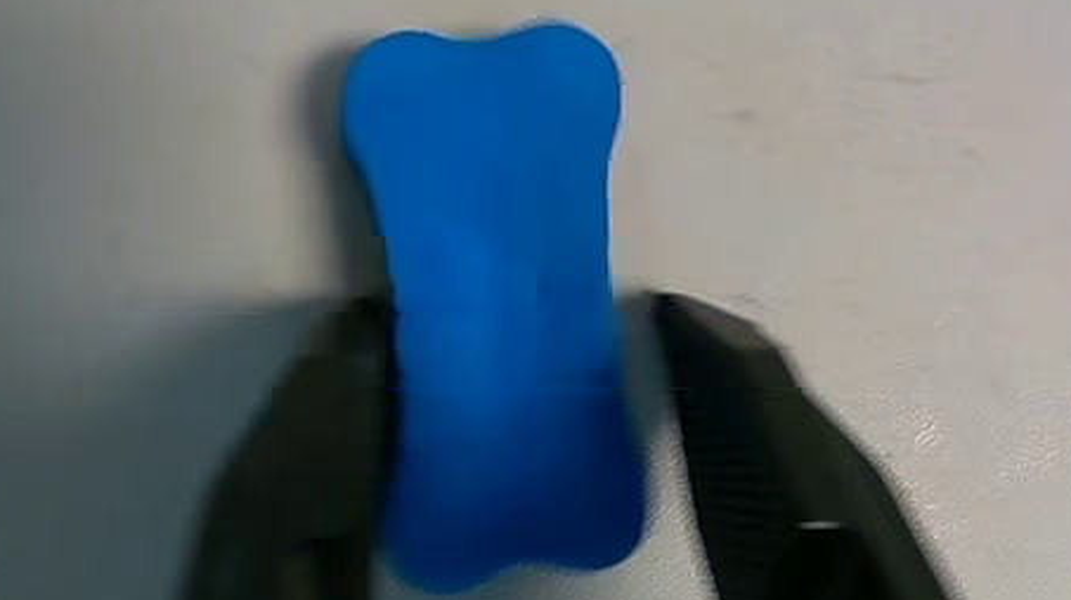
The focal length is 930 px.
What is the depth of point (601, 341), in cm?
12.7
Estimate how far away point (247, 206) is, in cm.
14.6
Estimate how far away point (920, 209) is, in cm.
15.8
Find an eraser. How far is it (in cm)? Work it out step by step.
Position in the image: (490, 320)
Endpoints: (477, 39), (508, 567)
Span in pixels = √((508 - 477)² + (567 - 39)²) = 529 px
Actual span ≈ 7.3 cm
Distance from the camera = focal length × actual span / span in pixels = 930 × 7.3 / 529 = 12.8 cm
